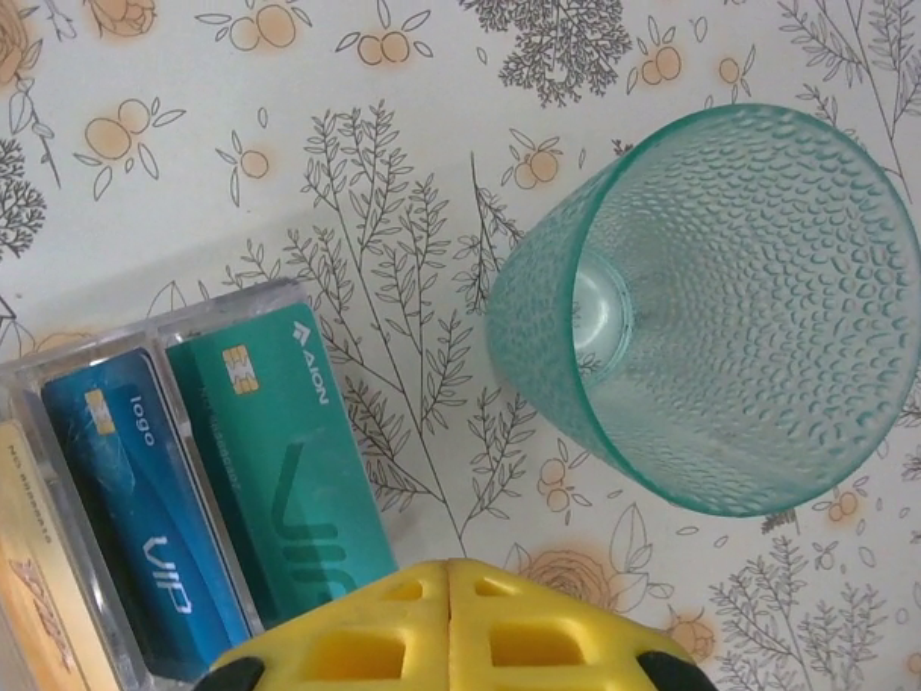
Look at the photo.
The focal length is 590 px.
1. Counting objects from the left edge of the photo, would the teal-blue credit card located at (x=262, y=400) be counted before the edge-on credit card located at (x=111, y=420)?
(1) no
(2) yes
1
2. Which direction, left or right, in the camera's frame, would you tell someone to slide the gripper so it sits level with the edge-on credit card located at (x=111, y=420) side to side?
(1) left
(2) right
1
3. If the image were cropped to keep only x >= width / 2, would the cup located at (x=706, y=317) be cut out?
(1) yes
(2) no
2
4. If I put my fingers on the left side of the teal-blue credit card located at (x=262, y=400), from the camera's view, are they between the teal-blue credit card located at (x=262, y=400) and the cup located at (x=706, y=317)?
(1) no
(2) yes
1
